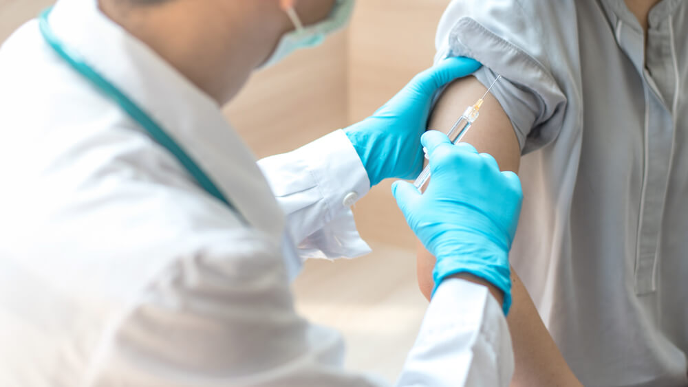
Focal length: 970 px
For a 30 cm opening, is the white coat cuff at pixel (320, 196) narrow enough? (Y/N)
Y.
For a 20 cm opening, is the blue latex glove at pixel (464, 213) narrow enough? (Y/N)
Y.
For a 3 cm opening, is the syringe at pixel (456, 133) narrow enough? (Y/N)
Y.
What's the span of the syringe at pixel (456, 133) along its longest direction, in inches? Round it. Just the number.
5
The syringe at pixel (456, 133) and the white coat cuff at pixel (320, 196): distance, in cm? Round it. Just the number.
15
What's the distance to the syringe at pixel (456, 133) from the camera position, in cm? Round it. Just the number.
95
